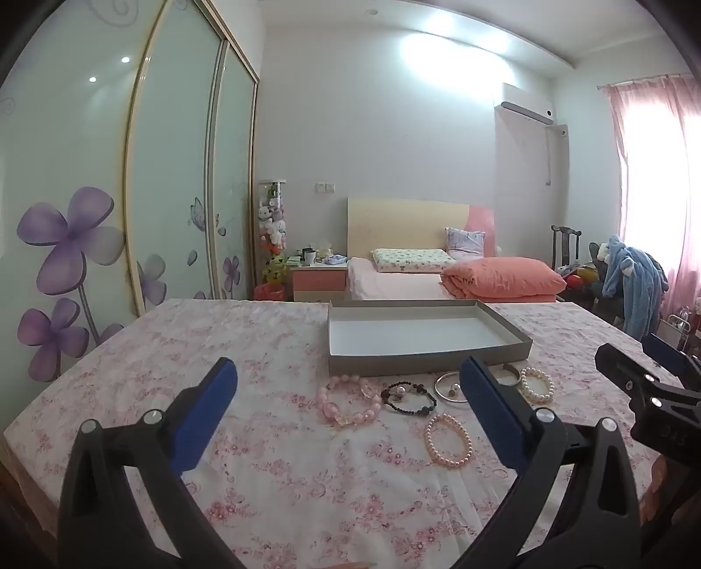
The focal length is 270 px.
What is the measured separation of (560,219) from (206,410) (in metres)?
3.68

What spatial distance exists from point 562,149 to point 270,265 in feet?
11.88

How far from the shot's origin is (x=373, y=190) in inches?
92.73

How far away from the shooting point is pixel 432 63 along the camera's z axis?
197.7 cm

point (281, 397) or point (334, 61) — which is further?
point (334, 61)

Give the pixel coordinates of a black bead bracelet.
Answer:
(409,398)

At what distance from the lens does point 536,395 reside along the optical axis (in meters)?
0.27

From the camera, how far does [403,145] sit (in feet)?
7.38

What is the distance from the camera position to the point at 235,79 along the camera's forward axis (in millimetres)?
1490

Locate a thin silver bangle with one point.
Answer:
[451,387]

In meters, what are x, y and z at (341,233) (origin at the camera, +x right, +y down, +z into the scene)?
(-0.074, -0.475, 2.445)

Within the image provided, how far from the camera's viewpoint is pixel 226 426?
0.24 meters

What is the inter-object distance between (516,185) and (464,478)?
120.63 inches

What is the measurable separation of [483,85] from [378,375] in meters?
3.19

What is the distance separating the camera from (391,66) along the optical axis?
199.3 centimetres

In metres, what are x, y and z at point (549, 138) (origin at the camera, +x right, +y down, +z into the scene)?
(2.419, -1.780, 2.219)

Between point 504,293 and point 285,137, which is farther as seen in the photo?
point 285,137

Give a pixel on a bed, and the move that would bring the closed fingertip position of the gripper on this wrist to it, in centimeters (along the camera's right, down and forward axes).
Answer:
(438, 280), offset (63.3, -7.3, 172.3)

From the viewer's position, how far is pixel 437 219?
7.798 ft

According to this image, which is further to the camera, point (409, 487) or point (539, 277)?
point (539, 277)

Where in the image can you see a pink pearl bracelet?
(448,442)

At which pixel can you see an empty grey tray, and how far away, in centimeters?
(420, 362), 34.4 centimeters

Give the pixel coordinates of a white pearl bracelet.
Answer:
[536,385]
